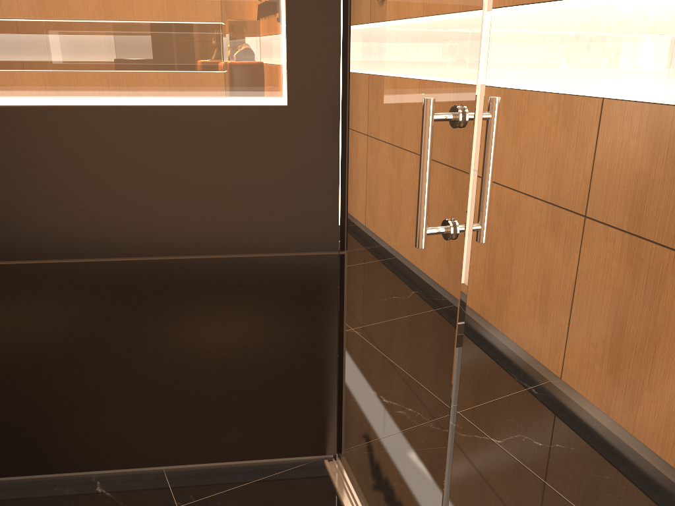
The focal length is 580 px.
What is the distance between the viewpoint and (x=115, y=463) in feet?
7.52

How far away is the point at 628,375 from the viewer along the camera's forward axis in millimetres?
2452

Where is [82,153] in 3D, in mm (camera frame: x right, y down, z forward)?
(-832, -323, 1903)

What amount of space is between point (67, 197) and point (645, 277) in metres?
2.17

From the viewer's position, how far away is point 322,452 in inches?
94.2

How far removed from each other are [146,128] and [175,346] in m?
0.80

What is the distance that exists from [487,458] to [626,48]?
176 cm

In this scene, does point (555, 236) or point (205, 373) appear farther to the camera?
point (555, 236)

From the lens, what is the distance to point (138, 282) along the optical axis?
207 cm

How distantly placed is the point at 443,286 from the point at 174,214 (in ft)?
3.48

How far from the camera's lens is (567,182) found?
8.88 ft

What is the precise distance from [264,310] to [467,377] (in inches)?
55.3

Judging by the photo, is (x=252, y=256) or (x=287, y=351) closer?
(x=252, y=256)

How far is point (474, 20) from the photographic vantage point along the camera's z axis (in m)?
1.11

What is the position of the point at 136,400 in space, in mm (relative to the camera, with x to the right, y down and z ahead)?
(-763, 561, 2216)

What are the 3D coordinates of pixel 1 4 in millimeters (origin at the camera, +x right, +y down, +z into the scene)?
(-1002, -742, 1743)

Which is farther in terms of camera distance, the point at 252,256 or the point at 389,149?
the point at 252,256

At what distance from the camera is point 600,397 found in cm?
262

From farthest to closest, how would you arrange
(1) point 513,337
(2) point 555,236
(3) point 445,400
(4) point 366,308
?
(1) point 513,337 → (2) point 555,236 → (4) point 366,308 → (3) point 445,400

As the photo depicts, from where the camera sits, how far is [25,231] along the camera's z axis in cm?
196

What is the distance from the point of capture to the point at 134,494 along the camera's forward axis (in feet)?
7.39

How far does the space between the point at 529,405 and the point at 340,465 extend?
105 cm

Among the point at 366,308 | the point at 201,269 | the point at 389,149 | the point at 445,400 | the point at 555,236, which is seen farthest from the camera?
the point at 555,236
